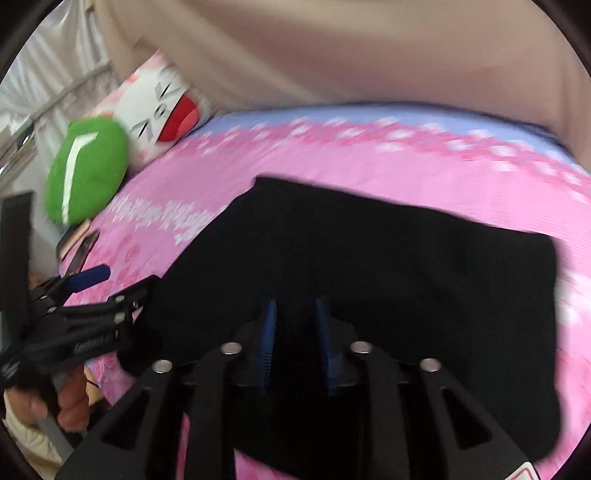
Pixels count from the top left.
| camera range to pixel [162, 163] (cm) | 55 |
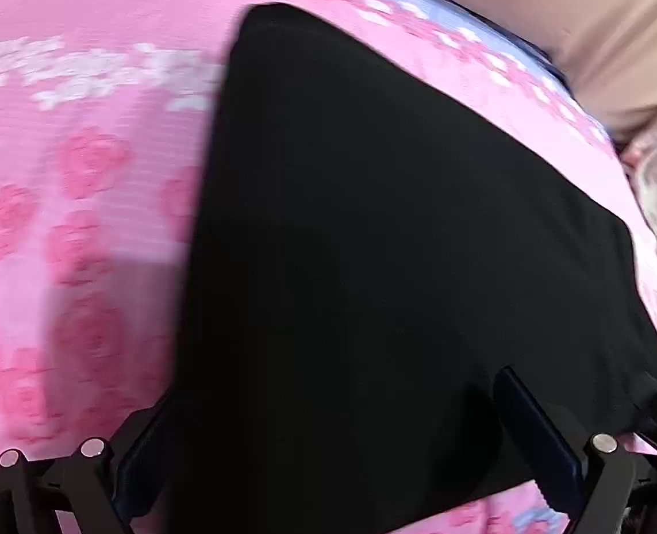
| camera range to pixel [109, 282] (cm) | 12 |
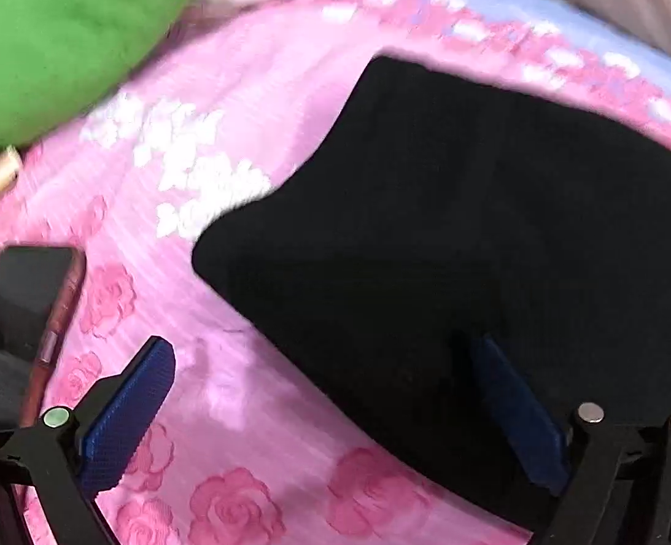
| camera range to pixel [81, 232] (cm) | 18 |
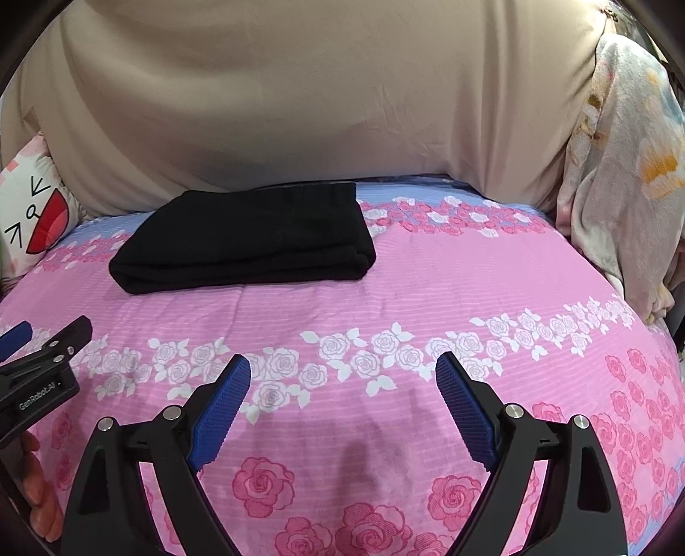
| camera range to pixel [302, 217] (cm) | 28 |
